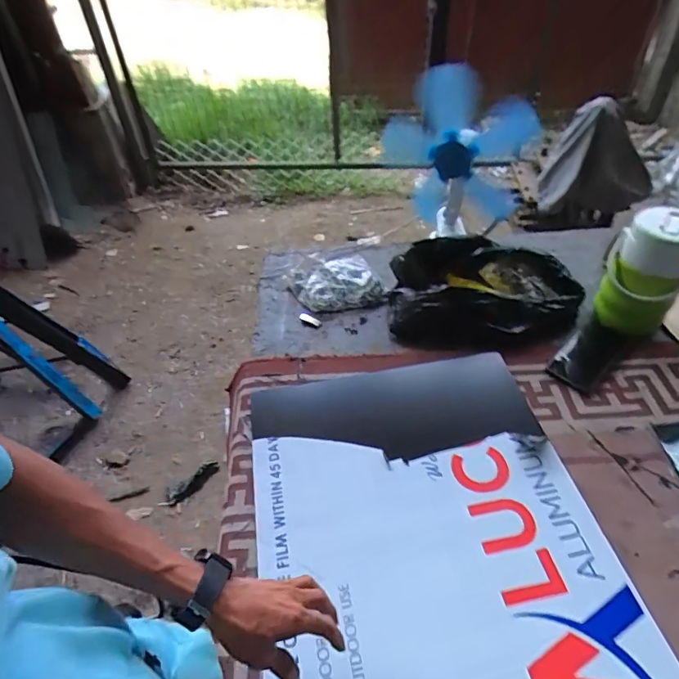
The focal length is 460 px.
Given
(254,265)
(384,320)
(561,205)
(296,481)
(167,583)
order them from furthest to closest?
1. (254,265)
2. (561,205)
3. (384,320)
4. (296,481)
5. (167,583)

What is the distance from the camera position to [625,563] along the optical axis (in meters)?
0.58

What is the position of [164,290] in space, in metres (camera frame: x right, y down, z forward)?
(-0.869, -0.242, 2.286)

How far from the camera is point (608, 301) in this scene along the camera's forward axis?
844 millimetres

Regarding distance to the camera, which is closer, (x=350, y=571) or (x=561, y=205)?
(x=350, y=571)

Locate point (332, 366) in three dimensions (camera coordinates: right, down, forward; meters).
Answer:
(-0.013, 0.050, 0.841)

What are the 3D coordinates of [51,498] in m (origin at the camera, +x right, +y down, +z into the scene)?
(-0.232, 0.128, 0.371)

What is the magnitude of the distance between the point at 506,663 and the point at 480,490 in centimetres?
20.4

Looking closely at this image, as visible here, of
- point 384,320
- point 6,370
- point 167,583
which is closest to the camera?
point 167,583

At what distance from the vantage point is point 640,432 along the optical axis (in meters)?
0.70

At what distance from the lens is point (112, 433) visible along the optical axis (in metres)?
1.72

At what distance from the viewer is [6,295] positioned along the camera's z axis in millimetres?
1591

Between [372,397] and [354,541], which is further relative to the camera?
[372,397]

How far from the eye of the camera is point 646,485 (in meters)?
0.65

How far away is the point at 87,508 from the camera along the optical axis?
0.38 metres

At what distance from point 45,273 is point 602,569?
8.332 ft

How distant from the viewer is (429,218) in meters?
1.07

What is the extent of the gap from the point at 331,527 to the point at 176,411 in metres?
1.25

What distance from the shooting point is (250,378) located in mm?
830

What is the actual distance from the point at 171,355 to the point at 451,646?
167.4cm

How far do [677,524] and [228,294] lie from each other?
1982 mm

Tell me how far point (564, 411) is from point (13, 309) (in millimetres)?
1705

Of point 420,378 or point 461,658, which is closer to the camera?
point 461,658
